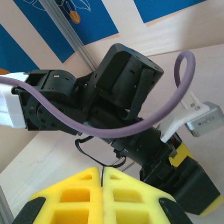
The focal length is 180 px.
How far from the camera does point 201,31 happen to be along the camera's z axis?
562mm

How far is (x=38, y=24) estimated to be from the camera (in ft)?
2.596

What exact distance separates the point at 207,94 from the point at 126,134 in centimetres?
33.8

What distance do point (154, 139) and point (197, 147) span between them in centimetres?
15.1

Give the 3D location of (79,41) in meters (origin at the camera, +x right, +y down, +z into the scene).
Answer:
(-0.165, -0.352, 0.908)

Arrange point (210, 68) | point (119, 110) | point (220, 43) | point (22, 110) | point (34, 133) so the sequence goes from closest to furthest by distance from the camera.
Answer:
point (22, 110) → point (119, 110) → point (210, 68) → point (220, 43) → point (34, 133)

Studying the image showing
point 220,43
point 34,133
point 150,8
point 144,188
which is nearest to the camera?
point 144,188

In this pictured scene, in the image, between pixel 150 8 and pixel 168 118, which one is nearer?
pixel 168 118

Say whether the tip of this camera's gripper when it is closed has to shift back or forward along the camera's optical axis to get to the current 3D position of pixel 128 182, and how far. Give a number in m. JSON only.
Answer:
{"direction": "back", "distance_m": 0.019}

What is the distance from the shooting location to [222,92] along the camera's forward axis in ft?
1.364

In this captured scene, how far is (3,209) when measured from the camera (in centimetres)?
52.7

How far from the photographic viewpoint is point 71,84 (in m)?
0.232

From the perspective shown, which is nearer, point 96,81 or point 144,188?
point 144,188

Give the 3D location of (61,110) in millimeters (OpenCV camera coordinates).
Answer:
(-59, -1, 211)

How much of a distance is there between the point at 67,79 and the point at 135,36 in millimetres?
554

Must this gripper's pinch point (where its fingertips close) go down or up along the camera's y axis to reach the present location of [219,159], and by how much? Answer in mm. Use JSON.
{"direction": "down", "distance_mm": 46}

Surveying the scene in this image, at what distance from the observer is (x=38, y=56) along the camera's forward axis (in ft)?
2.631

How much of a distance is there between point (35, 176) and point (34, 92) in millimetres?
451

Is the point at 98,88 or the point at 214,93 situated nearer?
the point at 98,88

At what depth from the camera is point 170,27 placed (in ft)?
1.986

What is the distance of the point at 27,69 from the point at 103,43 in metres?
0.358

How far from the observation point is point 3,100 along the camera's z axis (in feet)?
0.674

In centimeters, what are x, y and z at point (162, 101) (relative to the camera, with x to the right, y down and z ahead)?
(13.4, -2.8, 49.6)

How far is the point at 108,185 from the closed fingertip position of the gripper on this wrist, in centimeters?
2.3

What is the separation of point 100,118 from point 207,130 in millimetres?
132

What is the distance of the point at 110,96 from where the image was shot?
0.224 meters

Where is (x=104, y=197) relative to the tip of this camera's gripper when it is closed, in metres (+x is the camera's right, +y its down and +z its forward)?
(0.002, -0.004, -0.030)
